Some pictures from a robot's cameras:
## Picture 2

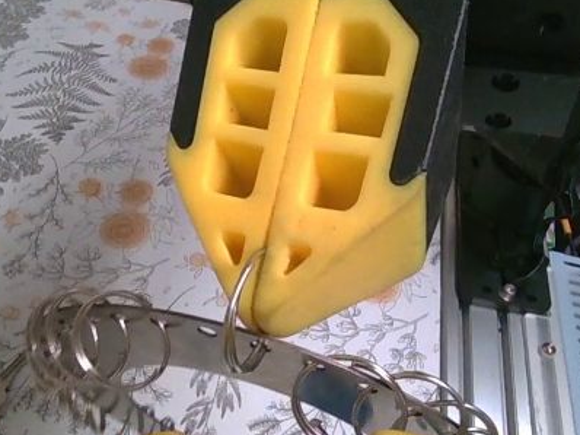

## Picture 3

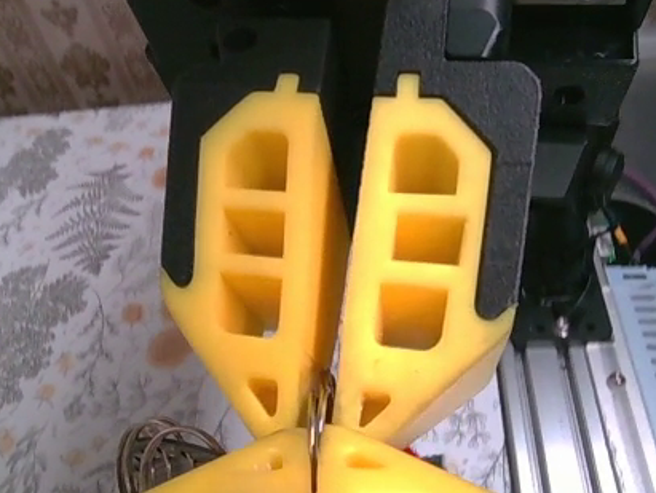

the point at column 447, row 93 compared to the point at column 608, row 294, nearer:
the point at column 447, row 93
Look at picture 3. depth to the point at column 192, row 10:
4.6 inches
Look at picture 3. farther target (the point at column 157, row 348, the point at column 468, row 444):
the point at column 157, row 348
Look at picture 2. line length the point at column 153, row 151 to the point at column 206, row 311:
6.9 inches
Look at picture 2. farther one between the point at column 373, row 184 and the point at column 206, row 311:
the point at column 206, row 311
